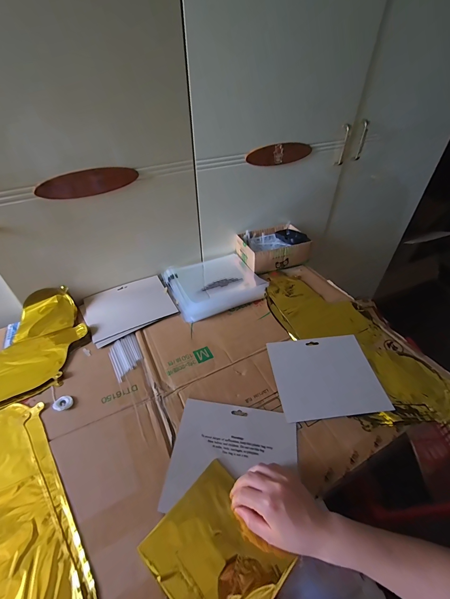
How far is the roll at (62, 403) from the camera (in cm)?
47.6
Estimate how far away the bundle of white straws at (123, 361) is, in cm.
56.3
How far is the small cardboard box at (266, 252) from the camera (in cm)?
79.0
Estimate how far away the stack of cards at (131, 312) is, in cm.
65.5
